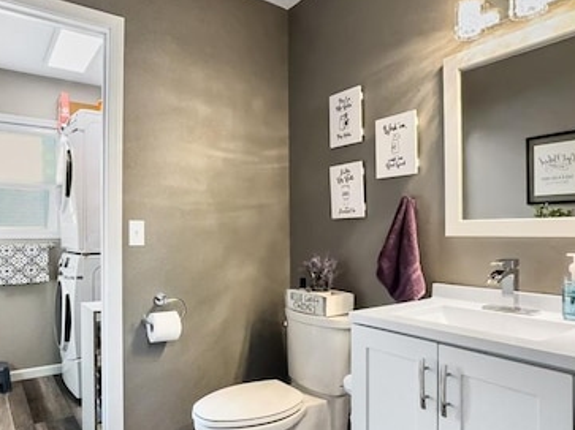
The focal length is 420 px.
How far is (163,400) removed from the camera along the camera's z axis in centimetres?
203

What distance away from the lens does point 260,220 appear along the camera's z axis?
241cm

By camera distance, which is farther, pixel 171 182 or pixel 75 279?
pixel 75 279

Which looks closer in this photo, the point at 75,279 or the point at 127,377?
the point at 127,377

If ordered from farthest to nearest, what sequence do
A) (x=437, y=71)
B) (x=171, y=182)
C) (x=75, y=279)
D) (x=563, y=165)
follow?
(x=75, y=279), (x=171, y=182), (x=437, y=71), (x=563, y=165)

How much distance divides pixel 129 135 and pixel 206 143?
41 cm

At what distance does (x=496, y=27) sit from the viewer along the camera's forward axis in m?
1.61

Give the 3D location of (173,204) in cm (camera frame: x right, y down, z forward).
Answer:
(-58, -5, 210)

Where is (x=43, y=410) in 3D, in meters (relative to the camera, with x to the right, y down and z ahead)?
(-1.64, 1.32, 2.67)

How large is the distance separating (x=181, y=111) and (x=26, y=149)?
207 centimetres

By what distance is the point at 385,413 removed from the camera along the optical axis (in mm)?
1297

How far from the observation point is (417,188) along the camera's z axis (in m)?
1.84

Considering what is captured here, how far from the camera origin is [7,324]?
319 cm

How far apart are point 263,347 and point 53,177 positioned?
244cm

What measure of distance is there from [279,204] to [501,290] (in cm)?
131

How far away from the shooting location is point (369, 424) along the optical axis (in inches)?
52.9

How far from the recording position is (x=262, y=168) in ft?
7.98

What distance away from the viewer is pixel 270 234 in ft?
8.05

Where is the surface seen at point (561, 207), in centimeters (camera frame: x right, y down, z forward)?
(89, -2, 142)

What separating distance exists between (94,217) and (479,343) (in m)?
2.42

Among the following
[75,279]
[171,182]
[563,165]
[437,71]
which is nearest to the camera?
[563,165]

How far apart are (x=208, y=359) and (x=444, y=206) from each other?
140 centimetres

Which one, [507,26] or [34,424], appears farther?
[34,424]
